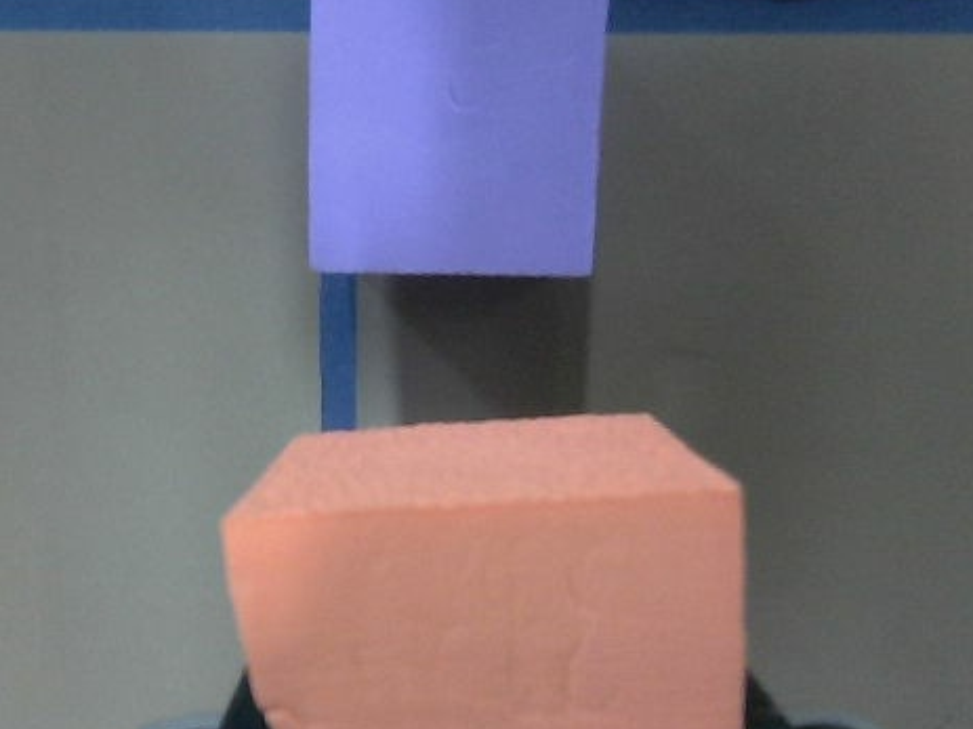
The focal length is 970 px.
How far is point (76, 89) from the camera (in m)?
0.256
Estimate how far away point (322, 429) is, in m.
0.267
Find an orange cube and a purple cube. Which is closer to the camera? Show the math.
Orange cube: pixel (497, 650), depth ≈ 11.6 cm
Purple cube: pixel (459, 118), depth ≈ 20.4 cm
Compare the depths: 11.6 < 20.4
Closer to the camera: orange cube
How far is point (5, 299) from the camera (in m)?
0.266
